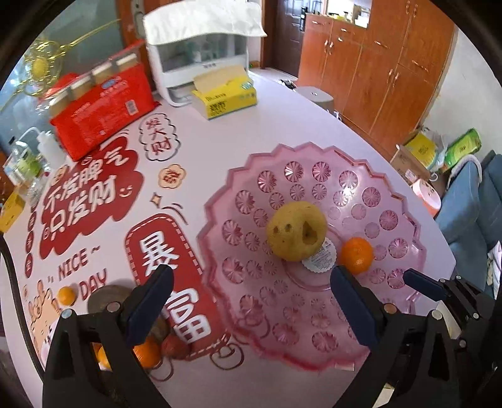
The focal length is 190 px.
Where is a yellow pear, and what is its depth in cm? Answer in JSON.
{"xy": [296, 230], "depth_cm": 19.4}
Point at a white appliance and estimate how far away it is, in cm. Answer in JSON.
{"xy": [197, 56], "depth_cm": 34.4}
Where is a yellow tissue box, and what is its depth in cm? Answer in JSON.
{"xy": [226, 94], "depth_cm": 36.9}
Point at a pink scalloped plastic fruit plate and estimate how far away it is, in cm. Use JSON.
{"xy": [313, 175], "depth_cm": 26.2}
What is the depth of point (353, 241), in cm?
21.2
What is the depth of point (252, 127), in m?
0.380
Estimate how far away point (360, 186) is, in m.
0.247
